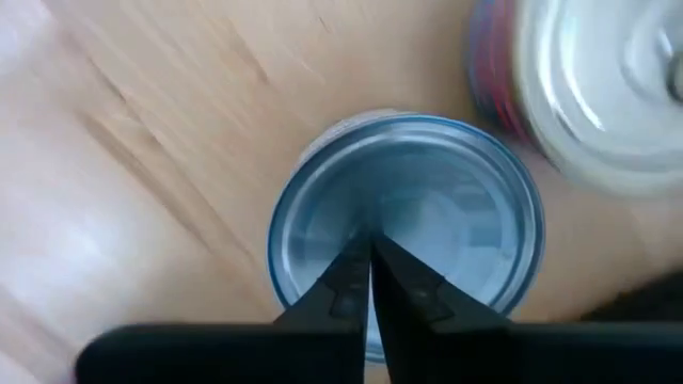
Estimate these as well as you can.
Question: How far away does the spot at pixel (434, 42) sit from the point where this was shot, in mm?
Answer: That's 116 mm.

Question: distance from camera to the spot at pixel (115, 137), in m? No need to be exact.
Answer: The spot at pixel (115, 137) sits about 0.12 m away.

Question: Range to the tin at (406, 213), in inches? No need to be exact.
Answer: Close to 4 in.

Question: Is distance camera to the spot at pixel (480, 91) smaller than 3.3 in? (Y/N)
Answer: N

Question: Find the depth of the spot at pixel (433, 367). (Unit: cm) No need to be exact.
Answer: I'd say 6 cm.

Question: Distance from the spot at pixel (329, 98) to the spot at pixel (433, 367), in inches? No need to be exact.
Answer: approx 4 in

